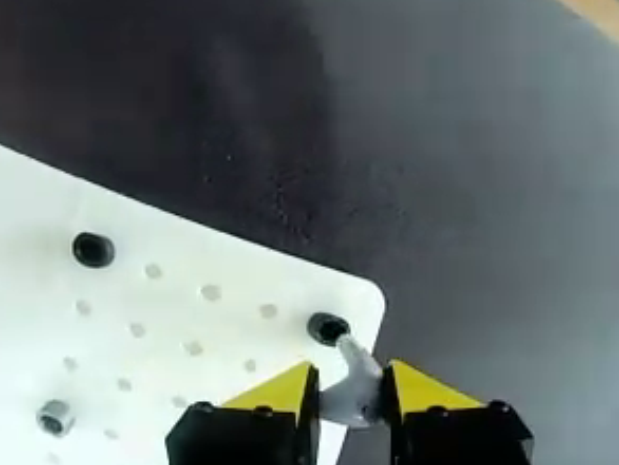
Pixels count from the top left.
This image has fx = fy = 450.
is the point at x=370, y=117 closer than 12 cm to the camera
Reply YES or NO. NO
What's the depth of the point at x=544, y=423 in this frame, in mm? 178 mm
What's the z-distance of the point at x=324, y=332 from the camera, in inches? 5.8 in
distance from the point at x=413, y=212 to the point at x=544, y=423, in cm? 12.3 cm
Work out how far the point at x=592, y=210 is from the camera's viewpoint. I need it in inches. 7.5 in
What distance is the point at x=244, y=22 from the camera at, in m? 0.157 m
